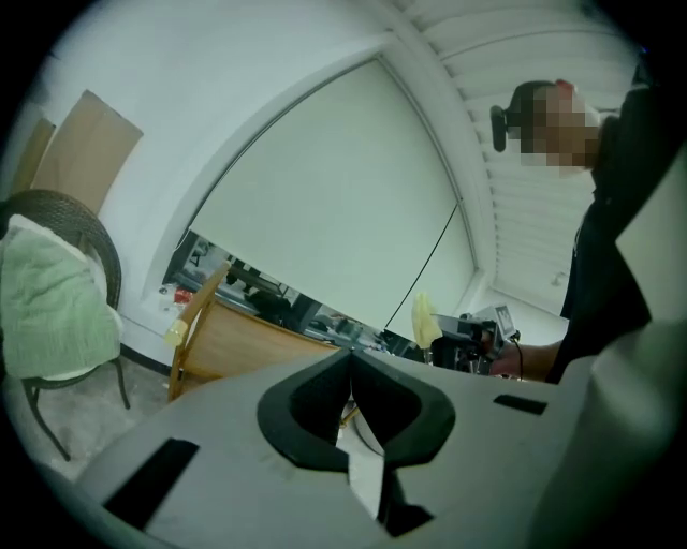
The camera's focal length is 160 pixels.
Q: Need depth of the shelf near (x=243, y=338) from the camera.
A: 42.9cm.
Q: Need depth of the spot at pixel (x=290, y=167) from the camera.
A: 75.1cm.
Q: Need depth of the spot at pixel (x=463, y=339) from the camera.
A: 21.3cm.
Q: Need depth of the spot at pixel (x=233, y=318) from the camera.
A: 46.7cm.
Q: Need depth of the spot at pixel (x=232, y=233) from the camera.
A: 70.4cm.
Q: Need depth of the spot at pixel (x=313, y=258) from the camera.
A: 97.9cm.
